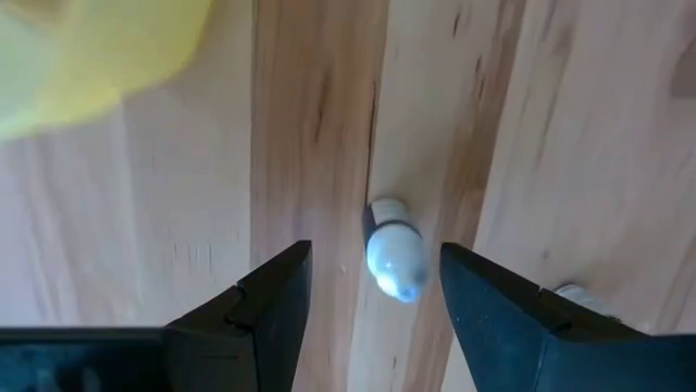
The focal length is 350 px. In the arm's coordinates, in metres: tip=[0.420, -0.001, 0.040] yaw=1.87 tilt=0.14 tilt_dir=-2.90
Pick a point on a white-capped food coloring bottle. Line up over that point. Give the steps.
White-capped food coloring bottle: at (393, 249)
Where the gripper would land: (383, 261)
Error right in the picture: about 0.001 m
Error up in the picture: about 0.008 m
Picture right, in the arm's axes = (cos(yaw), sin(yaw)) = (cos(1.87), sin(1.87)) = (-0.295, 0.956)
Picture up, in the arm's axes = (-sin(yaw), cos(yaw)) = (-0.956, -0.295)
Move = error right * picture right + error up * picture up = 0.001 * (-0.295, 0.956) + 0.008 * (-0.956, -0.295) = (-0.008, -0.001) m
New position = tip + move = (0.420, -0.001) + (-0.008, -0.001) = (0.412, -0.002) m
Length of the move = sqrt((-0.008)^2 + (-0.001)^2) = 0.008 m
Lined up before the move (within 0.02 m)? 0.008 < 0.02, so yes
